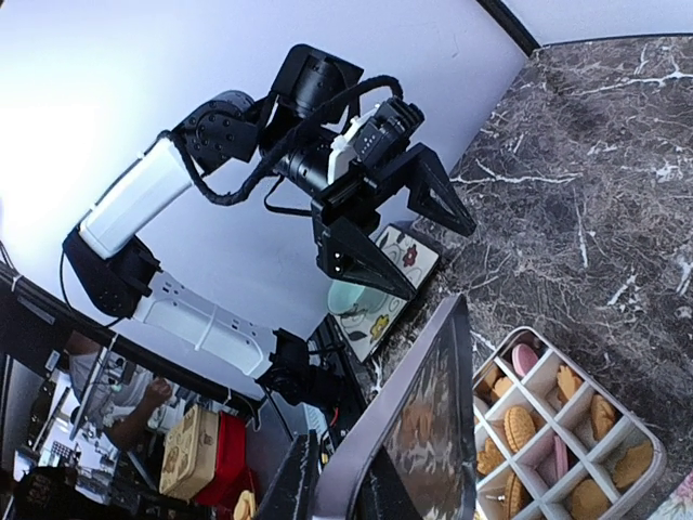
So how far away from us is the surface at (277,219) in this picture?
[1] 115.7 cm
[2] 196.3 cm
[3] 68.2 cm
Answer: 3
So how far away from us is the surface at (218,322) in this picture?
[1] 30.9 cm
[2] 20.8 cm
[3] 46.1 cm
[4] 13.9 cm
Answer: 3
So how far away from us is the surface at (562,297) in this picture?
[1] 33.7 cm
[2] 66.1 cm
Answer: 1
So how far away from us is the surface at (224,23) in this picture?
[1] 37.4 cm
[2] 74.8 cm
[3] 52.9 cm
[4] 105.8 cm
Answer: 3
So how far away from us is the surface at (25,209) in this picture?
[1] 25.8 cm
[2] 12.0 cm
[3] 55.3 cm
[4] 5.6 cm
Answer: 3
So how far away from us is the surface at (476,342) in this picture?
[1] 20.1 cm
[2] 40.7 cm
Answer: 2
